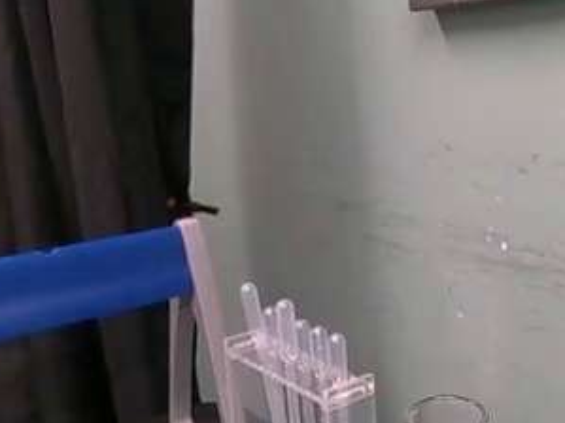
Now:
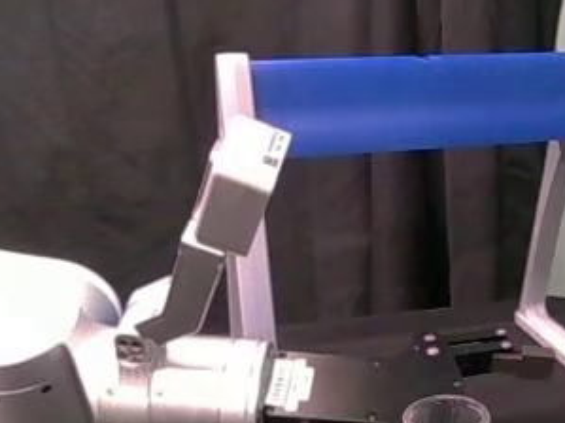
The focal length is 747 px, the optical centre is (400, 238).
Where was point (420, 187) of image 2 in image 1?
hidden
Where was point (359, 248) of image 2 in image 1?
[23, 380]
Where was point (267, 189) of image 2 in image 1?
out of view
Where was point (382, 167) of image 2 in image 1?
hidden
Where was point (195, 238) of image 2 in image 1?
out of view
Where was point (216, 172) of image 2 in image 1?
out of view
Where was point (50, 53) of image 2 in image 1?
out of view
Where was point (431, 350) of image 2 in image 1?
out of view
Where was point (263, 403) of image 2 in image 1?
out of view
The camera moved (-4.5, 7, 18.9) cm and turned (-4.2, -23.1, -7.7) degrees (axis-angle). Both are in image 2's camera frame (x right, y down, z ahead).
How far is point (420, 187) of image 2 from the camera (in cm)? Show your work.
Match in image 1: hidden, so can't triangulate
Estimated depth ≈ 107.4 cm
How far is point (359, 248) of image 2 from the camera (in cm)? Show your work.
Match in image 1: (23, 380)
Lens distortion: small
Corrected for the turn = (23, 380) rotated by (4.2, 23.1, 7.7) degrees = (343, 285)
Disparity in y = 285 - 248 = 37 px
Pixels from centre = 285 - 238 = 47 px
Depth = (focal length * move down - pixels from centre * move ahead) / disparity = (747 * 7 - 47 * 18.9) / 37 = (5229 - 888.3) / 37 = 4340.7 / 37 = 117.3 cm
